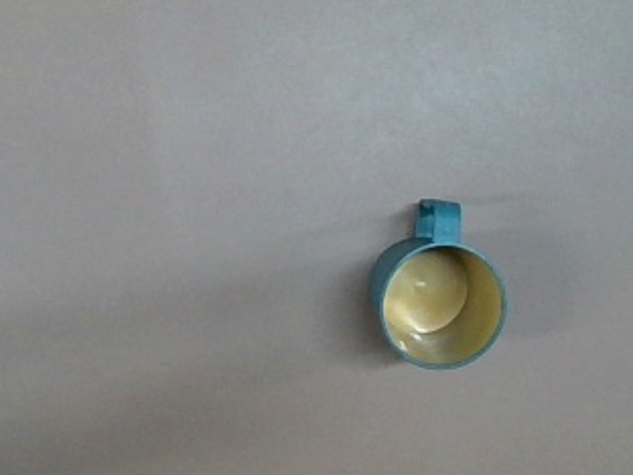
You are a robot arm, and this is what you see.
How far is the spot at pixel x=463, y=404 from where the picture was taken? From where the picture was taken, the spot at pixel x=463, y=404 is about 61.2cm away.
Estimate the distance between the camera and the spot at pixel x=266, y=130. In this image, the depth of the spot at pixel x=266, y=130 is roughly 59.0cm.
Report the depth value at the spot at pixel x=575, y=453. Along the camera's viewing axis, the spot at pixel x=575, y=453 is 61.8cm out.
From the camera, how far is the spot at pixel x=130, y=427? In this image, the depth of the spot at pixel x=130, y=427 is roughly 60.8cm.
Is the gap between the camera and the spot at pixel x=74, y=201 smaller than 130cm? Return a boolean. True
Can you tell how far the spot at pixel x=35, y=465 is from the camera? Judging by eye, the spot at pixel x=35, y=465 is 60.9cm from the camera.
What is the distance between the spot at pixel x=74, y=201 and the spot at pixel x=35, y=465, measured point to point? A string stretched from the spot at pixel x=74, y=201 to the spot at pixel x=35, y=465 would measure 21.5cm.
